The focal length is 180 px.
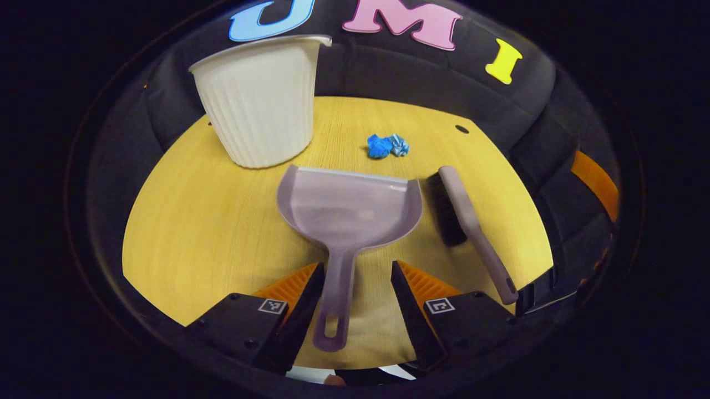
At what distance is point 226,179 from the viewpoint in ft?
0.856

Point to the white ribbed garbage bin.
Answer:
(258, 103)

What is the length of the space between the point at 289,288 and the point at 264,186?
0.698 ft

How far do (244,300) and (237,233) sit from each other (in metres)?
0.174

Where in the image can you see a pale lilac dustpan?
[350,208]

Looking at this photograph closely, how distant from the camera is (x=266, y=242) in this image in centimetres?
20.7

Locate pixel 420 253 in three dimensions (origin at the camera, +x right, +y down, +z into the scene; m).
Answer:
(0.089, 0.077, 0.218)

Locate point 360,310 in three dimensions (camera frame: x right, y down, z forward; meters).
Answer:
(0.007, 0.141, 0.170)

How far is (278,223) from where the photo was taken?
0.226 meters

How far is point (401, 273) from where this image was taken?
0.403 feet

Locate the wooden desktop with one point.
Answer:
(199, 221)

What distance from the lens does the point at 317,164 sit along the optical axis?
0.992ft

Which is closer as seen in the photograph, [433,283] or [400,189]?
[433,283]

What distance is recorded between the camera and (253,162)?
256 mm

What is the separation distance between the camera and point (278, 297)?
0.287 ft

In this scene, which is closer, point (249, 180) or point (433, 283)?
point (433, 283)

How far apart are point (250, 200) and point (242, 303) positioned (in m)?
0.215

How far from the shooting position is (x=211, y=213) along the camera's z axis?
22.0cm

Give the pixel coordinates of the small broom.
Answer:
(468, 221)

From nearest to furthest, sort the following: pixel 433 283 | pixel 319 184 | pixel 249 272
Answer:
pixel 433 283 → pixel 249 272 → pixel 319 184

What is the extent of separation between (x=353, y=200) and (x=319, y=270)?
132mm
